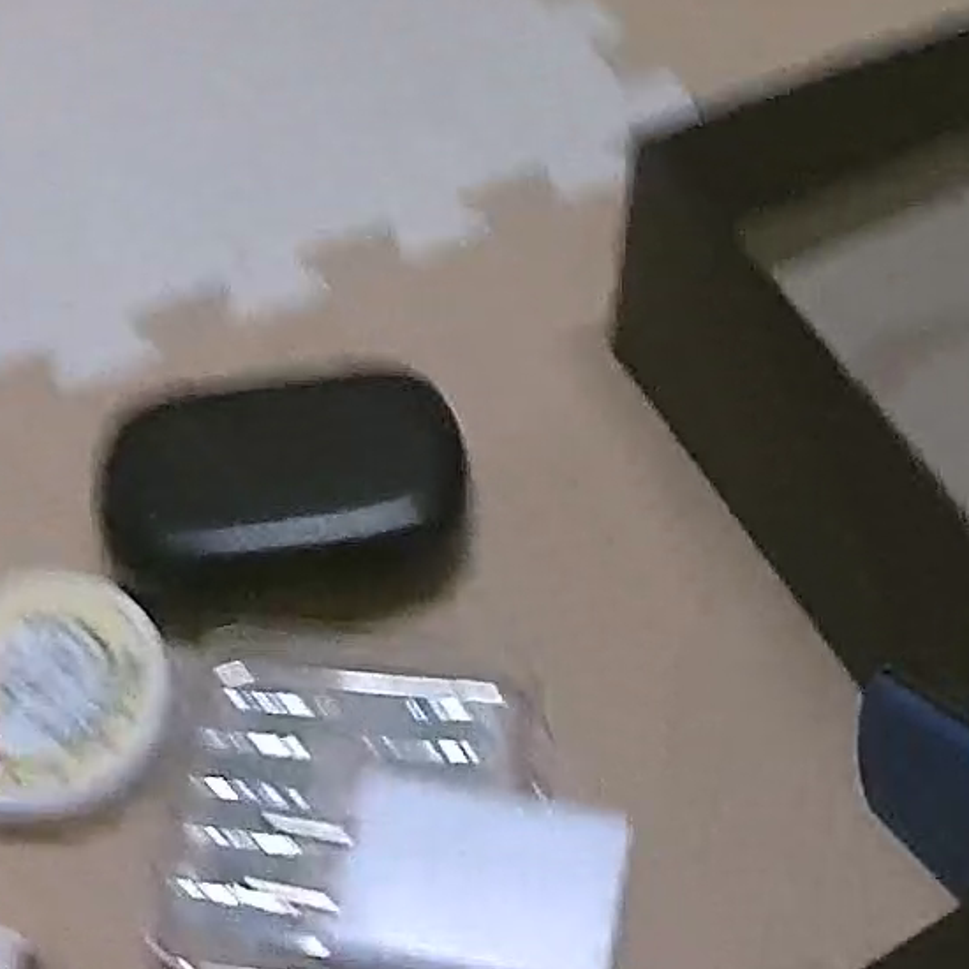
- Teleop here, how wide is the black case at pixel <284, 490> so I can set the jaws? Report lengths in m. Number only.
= 0.051
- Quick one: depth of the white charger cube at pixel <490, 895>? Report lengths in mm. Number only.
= 203
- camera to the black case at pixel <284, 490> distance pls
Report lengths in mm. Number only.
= 267
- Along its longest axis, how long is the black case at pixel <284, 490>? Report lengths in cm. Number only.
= 7.8
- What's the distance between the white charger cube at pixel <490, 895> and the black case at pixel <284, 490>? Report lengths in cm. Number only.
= 9.7
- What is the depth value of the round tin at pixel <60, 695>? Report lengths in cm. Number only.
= 25.2
